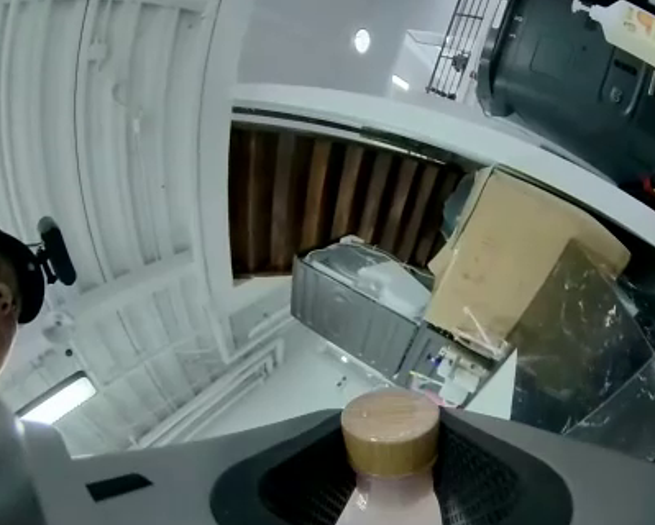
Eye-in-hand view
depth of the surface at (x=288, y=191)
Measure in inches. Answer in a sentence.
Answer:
The surface at (x=288, y=191) appears at a camera distance of 79.2 in.
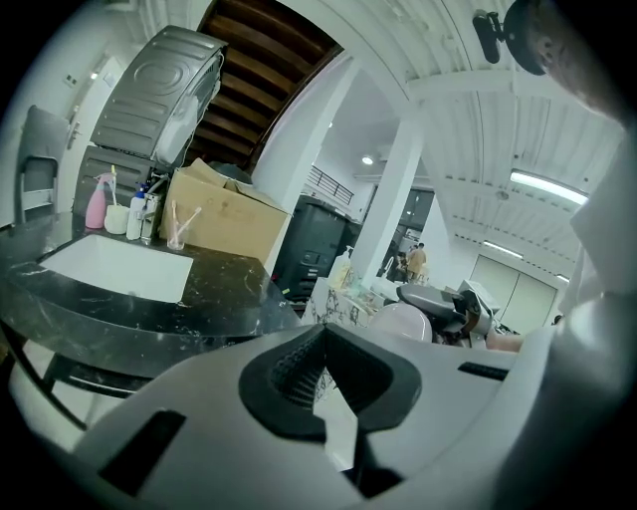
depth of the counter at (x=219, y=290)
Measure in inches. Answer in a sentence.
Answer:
The counter at (x=219, y=290) appears at a camera distance of 14.4 in.
